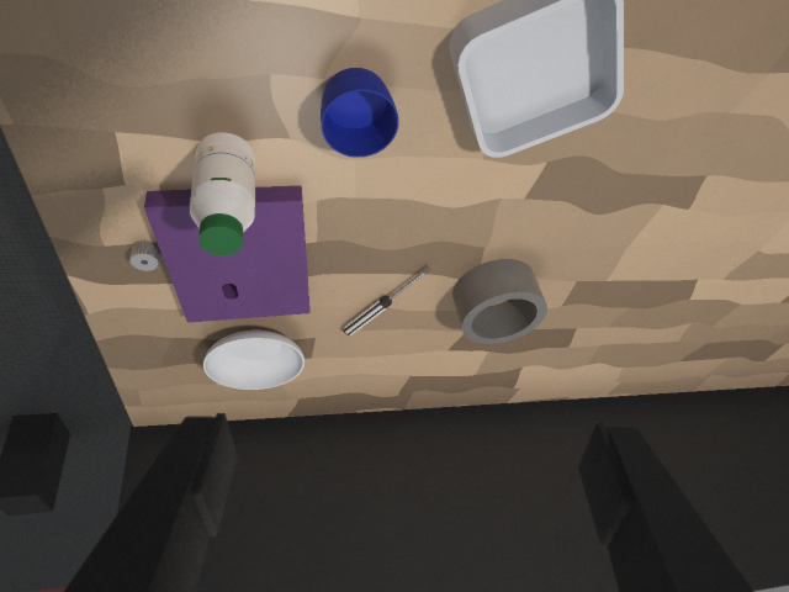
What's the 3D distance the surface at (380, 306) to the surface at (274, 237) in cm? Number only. 17
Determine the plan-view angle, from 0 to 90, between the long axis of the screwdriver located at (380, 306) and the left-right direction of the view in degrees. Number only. 46
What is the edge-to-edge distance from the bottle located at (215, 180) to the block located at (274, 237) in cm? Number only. 1
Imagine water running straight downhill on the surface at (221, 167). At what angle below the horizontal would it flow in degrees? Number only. 90
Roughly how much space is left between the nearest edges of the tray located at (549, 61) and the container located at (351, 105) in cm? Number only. 5
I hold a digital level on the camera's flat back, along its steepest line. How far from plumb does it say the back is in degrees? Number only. 37
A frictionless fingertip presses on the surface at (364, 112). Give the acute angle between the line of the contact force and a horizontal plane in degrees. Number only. 90
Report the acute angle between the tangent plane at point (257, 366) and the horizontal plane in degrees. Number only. 30
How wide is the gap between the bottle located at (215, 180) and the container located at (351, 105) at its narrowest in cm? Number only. 6
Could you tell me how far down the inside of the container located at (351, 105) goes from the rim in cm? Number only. 3
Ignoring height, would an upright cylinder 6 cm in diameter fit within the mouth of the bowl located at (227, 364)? Yes
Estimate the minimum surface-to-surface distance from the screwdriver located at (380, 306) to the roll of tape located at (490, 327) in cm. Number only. 5
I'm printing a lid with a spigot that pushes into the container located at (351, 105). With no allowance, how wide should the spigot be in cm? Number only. 5
